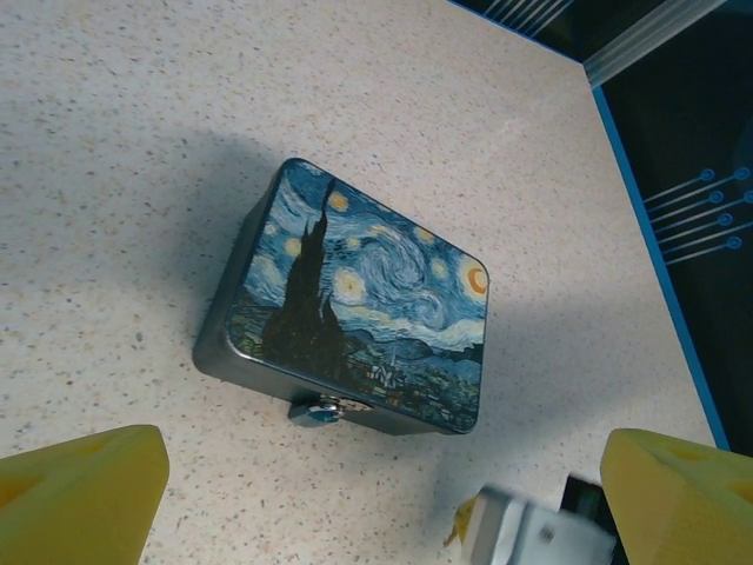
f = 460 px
how much distance between gripper fingers and the dark blue rectangular tin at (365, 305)
1: 69 millimeters 2: 112 millimeters 3: 42 millimeters 4: 182 millimeters
Answer:
4
